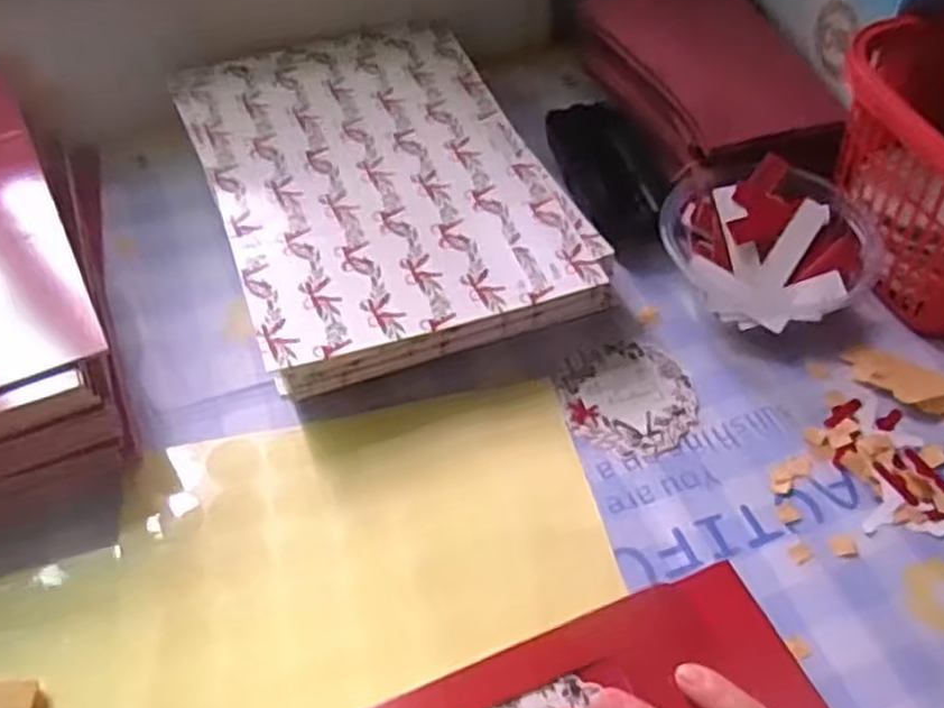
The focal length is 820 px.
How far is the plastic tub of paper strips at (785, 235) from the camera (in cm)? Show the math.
Edge pixels: (662, 242), (883, 243)
Physical size: about 12.3 cm
Apparent size = sqrt((883 - 662)^2 + (243 - 242)^2) = 221 px
Depth = focal length * physical size / apparent size = 820 * 12.3 / 221 = 45.6 cm
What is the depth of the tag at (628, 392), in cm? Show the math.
Edge pixels: (561, 399), (699, 399)
Physical size: about 7.2 cm
Apparent size = 699 - 561 = 138 px
Depth = focal length * physical size / apparent size = 820 * 7.2 / 138 = 42.8 cm
